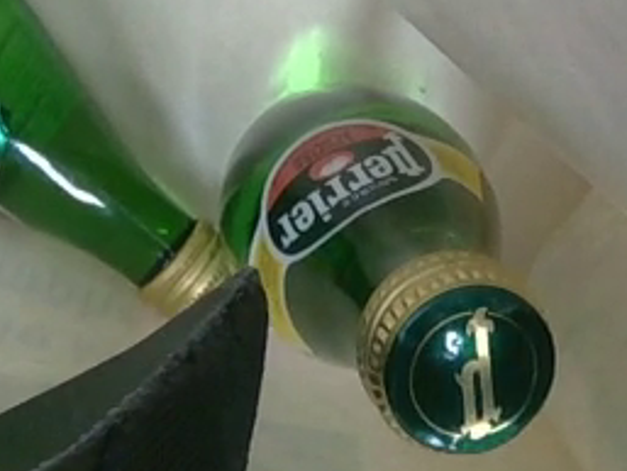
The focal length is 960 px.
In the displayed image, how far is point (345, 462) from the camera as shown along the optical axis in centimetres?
32.9

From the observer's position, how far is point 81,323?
0.992 ft

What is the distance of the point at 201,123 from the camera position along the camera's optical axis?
0.976 ft

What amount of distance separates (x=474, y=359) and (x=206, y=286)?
0.16 meters

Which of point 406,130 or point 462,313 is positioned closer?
point 462,313

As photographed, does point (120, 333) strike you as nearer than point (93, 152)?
No

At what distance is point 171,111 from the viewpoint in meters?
0.30

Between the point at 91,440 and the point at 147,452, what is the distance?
11mm

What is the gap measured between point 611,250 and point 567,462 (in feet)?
0.26

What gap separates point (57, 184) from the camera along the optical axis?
0.26 meters

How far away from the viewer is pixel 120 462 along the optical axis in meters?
0.09

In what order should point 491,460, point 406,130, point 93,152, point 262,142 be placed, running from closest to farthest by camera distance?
point 406,130, point 262,142, point 93,152, point 491,460

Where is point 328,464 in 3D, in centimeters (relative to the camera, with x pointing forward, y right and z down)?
(32.9, 0.6, 7.6)

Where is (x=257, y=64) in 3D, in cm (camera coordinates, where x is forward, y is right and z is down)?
(29.6, -1.6, -5.2)

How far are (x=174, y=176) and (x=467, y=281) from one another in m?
0.18

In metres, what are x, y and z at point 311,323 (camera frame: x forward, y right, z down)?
(0.189, 0.000, 0.017)

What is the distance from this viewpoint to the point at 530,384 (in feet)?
0.44

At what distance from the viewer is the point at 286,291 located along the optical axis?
19.3 centimetres

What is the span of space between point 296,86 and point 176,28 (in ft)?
0.13

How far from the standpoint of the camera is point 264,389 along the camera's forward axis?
32.2 cm

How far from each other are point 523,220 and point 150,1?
0.14 m

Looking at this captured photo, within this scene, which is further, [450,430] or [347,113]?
[347,113]

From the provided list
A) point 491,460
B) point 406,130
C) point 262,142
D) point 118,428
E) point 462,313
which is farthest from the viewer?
point 491,460
